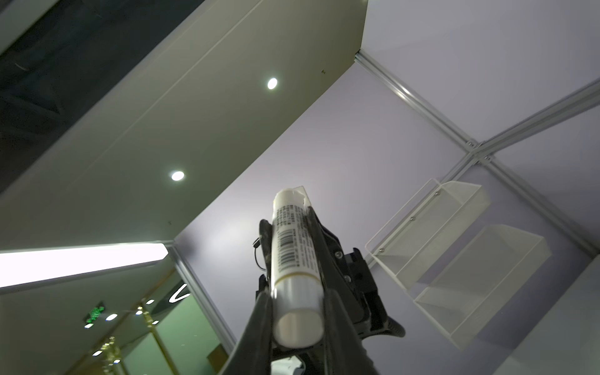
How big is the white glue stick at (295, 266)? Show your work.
Real size ≈ 9.0 cm
Edge pixels: (291, 189), (300, 347)
Apparent size = √((300 - 291)² + (347 - 189)²) = 158 px
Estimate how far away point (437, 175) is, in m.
0.73
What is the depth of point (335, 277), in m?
0.14
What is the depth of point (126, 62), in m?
1.51
